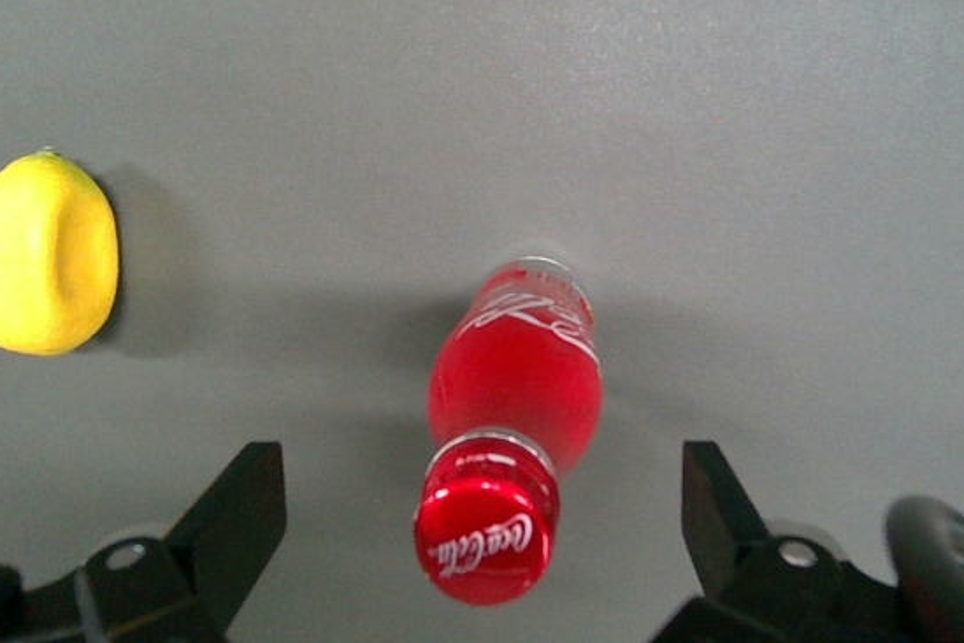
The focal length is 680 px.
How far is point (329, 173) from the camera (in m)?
0.297
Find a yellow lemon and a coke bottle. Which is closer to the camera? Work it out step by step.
Yellow lemon: at (34, 252), depth ≈ 26.4 cm
Coke bottle: at (515, 408), depth ≈ 15.5 cm
Comparison: 15.5 < 26.4
Closer to the camera: coke bottle
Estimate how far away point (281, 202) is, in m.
0.300
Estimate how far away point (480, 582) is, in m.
0.121
